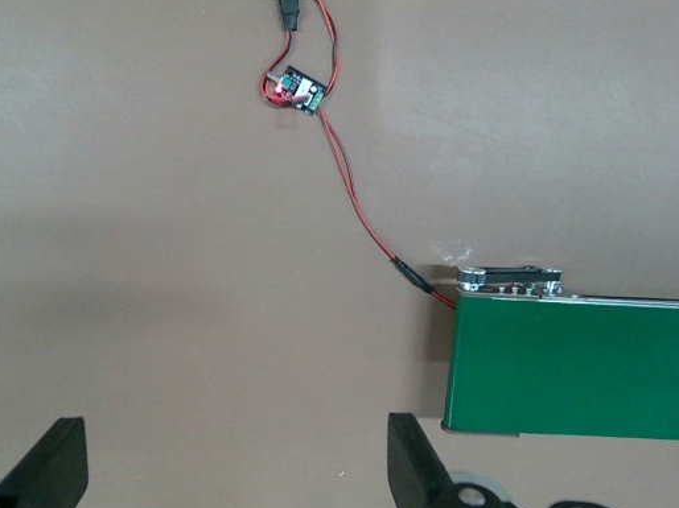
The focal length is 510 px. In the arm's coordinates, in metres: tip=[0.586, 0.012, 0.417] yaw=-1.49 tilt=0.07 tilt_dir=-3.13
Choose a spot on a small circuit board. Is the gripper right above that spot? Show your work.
Small circuit board: pixel (296, 86)
Where the gripper would land: (265, 228)
Offset right in the picture: about 0.038 m
Offset up in the picture: about 0.155 m
Picture right, in the arm's axes = (cos(yaw), sin(yaw)) = (cos(-1.49), sin(-1.49)) = (0.081, -0.997)
Picture up, in the arm's axes = (-sin(yaw), cos(yaw)) = (0.997, 0.081)
Move = offset right * picture right + offset up * picture up = 0.038 * (0.081, -0.997) + 0.155 * (0.997, 0.081) = (0.158, -0.025) m
New position = tip + move = (0.586, 0.012) + (0.158, -0.025) = (0.744, -0.013) m
Distance to move = sqrt(0.158^2 + (-0.025)^2) = 0.160 m
Lined up (within 0.02 m)? 0.160 >= 0.02, so no
